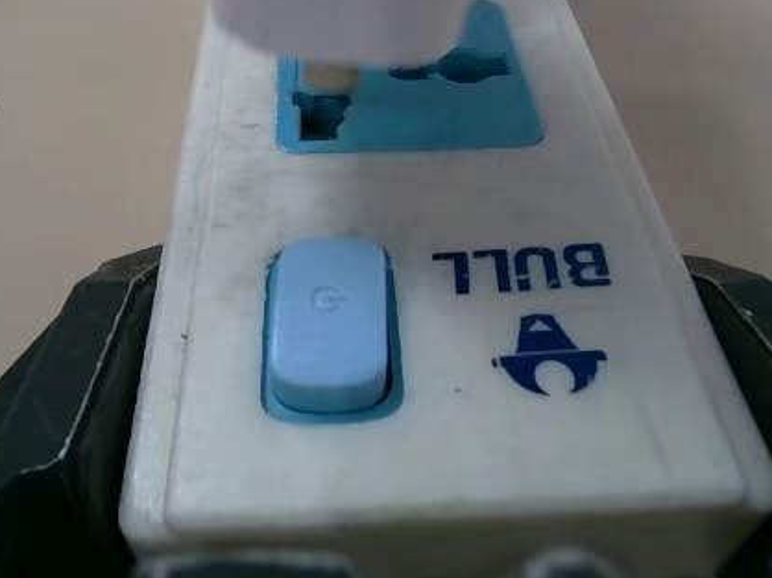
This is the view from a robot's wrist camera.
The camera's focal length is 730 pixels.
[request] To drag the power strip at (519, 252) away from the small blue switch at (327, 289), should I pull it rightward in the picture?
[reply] yes
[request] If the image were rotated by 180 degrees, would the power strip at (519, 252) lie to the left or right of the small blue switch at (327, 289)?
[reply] left
